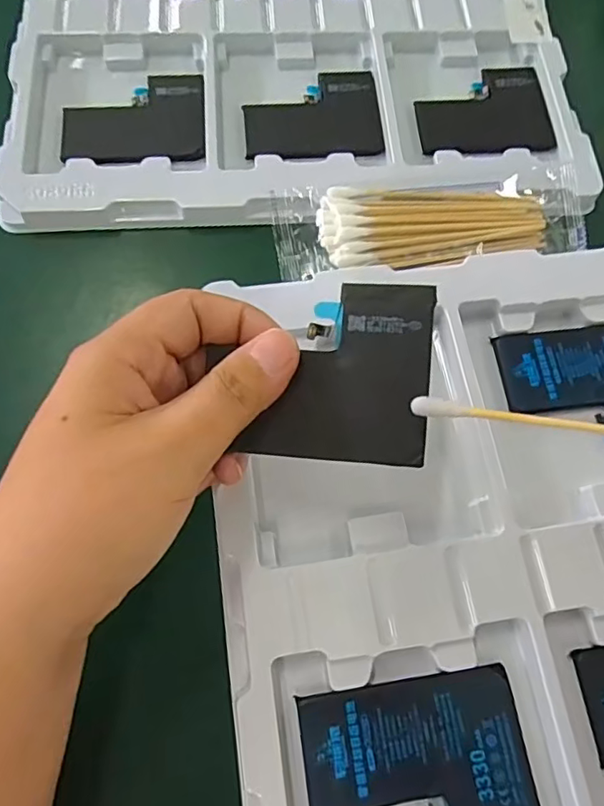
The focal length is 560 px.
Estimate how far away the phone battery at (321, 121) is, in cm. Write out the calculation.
Opposite edges: (243, 118), (380, 112)
True span: about 7.8 cm
Span in pixels = sqrt((380 - 243)^2 + (118 - 112)^2) = 137 px
Distance from the camera = focal length * true span / span in pixels = 560 * 7.8 / 137 = 31.9 cm
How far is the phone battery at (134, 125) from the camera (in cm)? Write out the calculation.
Opposite edges: (62, 122), (204, 117)
True span: about 7.9 cm
Span in pixels = sqrt((204 - 62)^2 + (122 - 117)^2) = 142 px
Distance from the camera = focal length * true span / span in pixels = 560 * 7.9 / 142 = 31.2 cm
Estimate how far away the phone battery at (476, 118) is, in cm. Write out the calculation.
Opposite edges: (414, 114), (547, 109)
True span: about 7.7 cm
Span in pixels = sqrt((547 - 414)^2 + (114 - 109)^2) = 133 px
Distance from the camera = focal length * true span / span in pixels = 560 * 7.7 / 133 = 32.4 cm
